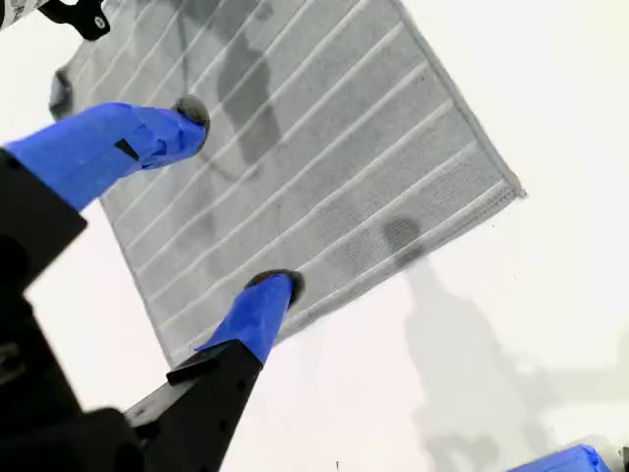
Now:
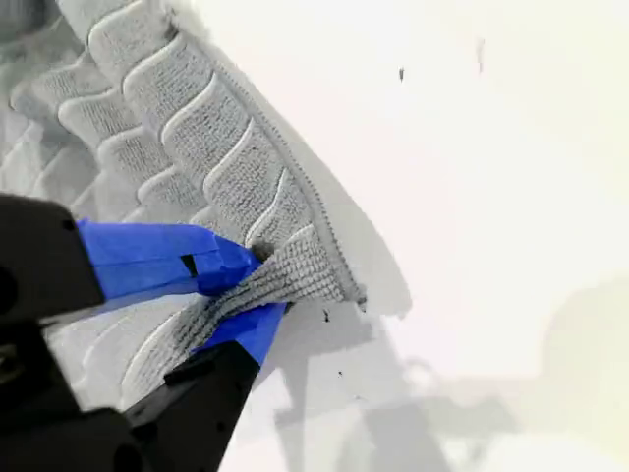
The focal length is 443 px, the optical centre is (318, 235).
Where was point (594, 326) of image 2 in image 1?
out of view
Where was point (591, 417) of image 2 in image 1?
out of view
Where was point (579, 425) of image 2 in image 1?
out of view
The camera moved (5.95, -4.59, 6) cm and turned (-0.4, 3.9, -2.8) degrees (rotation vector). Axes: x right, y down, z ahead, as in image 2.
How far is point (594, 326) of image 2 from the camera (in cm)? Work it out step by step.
In image 1: out of view, so can't triangulate
Estimated depth ≈ 12.6 cm
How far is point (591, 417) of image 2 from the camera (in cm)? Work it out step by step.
In image 1: out of view, so can't triangulate
Estimated depth ≈ 12.8 cm
